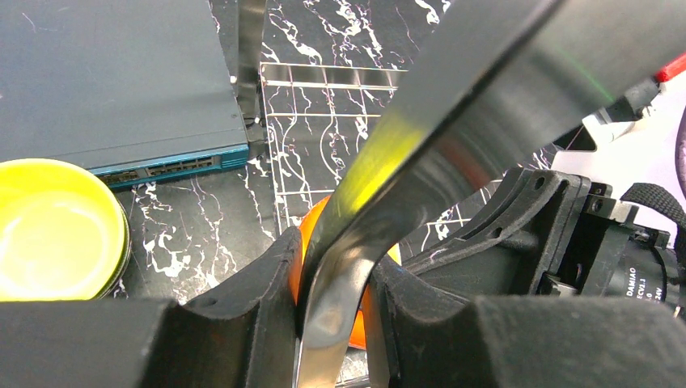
> depth of the point at <58, 222>
Give it in centimetres. Round it.
26
> Give me the range from the camera to the point at <145, 187>. Give it in centimetres. Round it.
33
> Is the point at <399, 134> further away from the camera than the point at <329, 311>? Return a boolean.
False
> Could you figure out which of the point at <88, 208> and the point at <381, 299> is farther away?
point at <88, 208>
> Taking depth into account, what's the distance between the point at <399, 134> and the point at <381, 299>, in centimetres? Round it.
4
